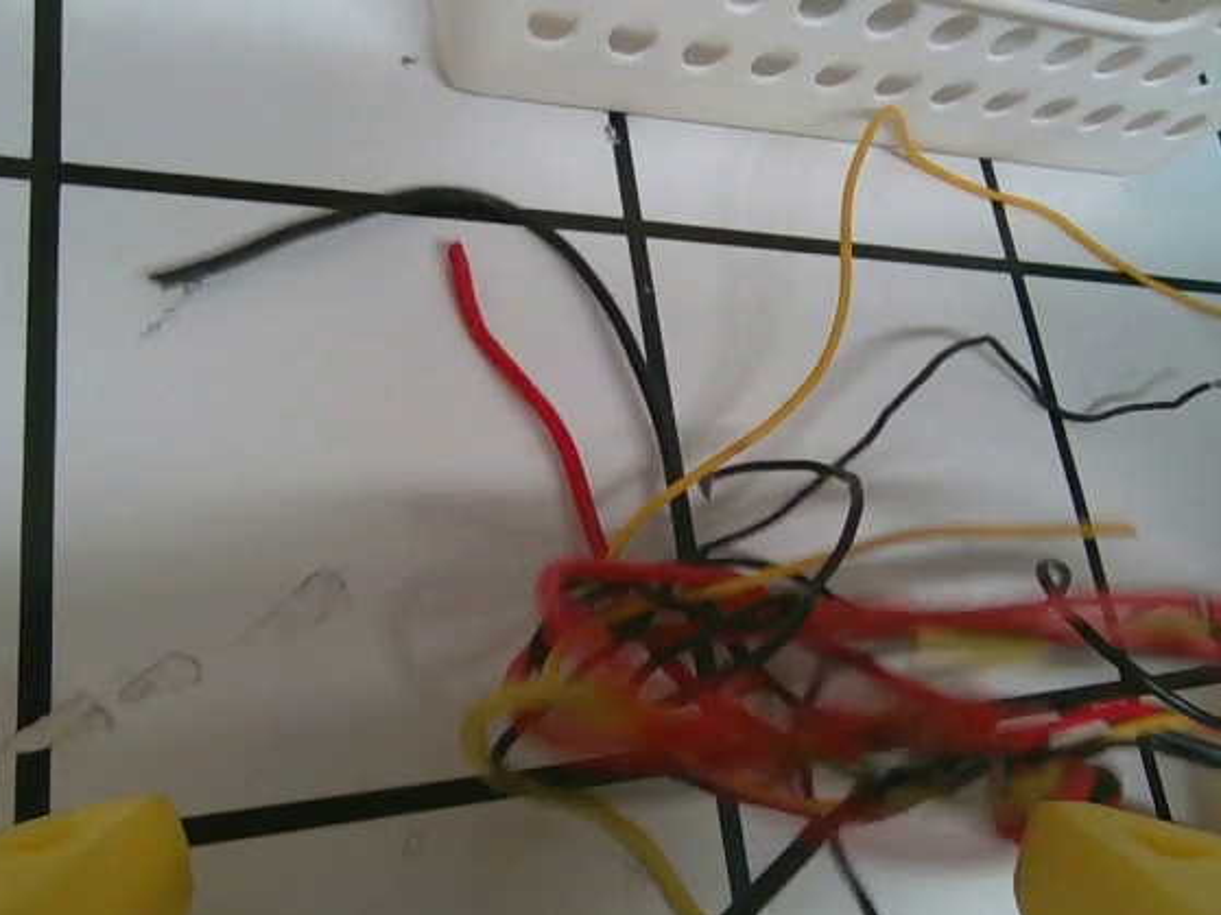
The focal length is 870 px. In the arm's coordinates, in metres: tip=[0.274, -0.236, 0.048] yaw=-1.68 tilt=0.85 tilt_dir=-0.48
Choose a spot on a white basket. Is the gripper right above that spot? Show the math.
White basket: at (1038, 81)
Going straight down, the gripper lands at: (499, 833)
Gap right in the image ~ 0.100 m
Gap up in the image ~ 0.146 m
Image right, in the arm's axes = (cos(yaw), sin(yaw)) = (cos(-1.68), sin(-1.68)) = (-0.109, -0.994)
Image up, in the arm's axes = (-sin(yaw), cos(yaw)) = (0.994, -0.109)
Move = gap right * image right + gap up * image up = 0.100 * (-0.109, -0.994) + 0.146 * (0.994, -0.109) = (0.134, -0.115) m
New position = tip + move = (0.274, -0.236) + (0.134, -0.115) = (0.408, -0.351) m
Length of the move = sqrt(0.134**2 + (-0.115)**2) = 0.177 m
Lined up (within 0.02 m)? 0.177 >= 0.02, so no
